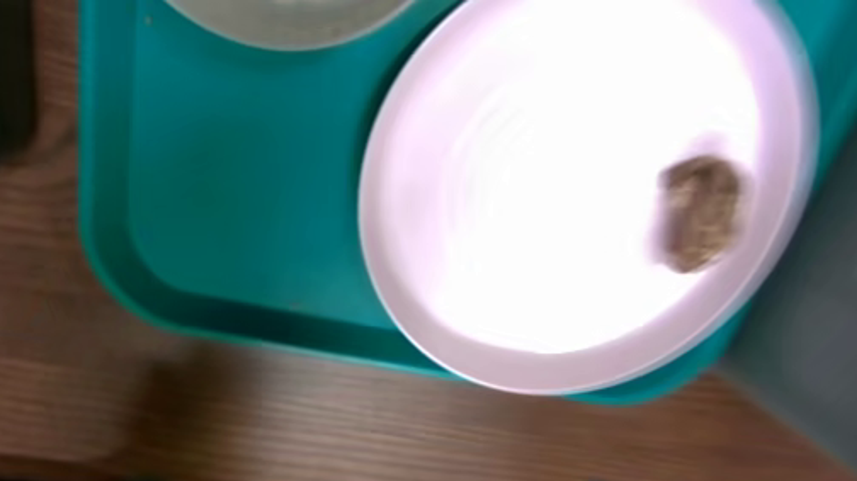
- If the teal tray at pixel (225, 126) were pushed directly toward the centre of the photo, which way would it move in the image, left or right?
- right
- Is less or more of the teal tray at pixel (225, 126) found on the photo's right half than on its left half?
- less
